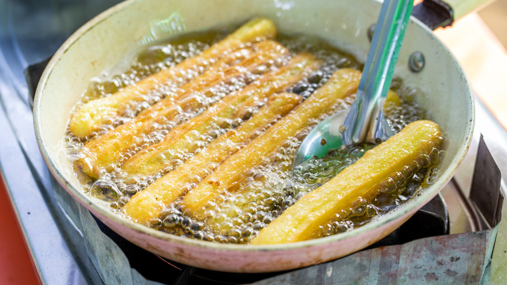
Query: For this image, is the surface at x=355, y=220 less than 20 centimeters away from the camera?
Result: No
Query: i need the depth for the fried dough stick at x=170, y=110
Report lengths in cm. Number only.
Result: 43.1
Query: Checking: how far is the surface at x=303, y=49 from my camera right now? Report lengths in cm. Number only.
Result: 49.6
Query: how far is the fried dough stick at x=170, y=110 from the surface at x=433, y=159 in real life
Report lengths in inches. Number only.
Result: 6.3
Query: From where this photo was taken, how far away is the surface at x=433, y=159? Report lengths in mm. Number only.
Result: 401
